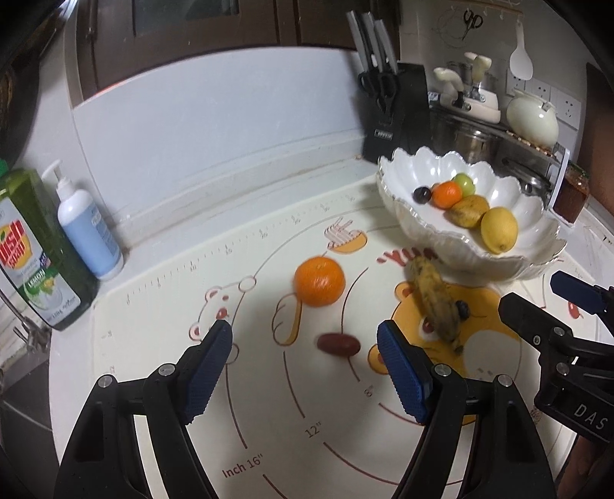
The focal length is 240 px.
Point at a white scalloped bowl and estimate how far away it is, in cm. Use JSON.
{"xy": [429, 226], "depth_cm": 19.2}
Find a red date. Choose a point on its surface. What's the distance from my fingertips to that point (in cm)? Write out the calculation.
Where the fingertips would meet: pixel (303, 322), depth ≈ 13.1 cm
Red date: pixel (338, 344), depth ≈ 17.0 cm
Ahead = object depth - fingertip depth = 17.0 - 13.1 = 3.9 cm
Right of the fingertips ≈ 2.6 cm
Down from the fingertips ≈ 2.9 cm
Total distance = √(ahead² + right² + down²) = √(3.9² + 2.6² + 2.9²) = 5.5 cm
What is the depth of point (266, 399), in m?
0.154
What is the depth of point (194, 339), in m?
0.193
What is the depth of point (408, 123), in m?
0.367
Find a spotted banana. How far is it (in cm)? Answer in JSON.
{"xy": [436, 303], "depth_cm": 17.7}
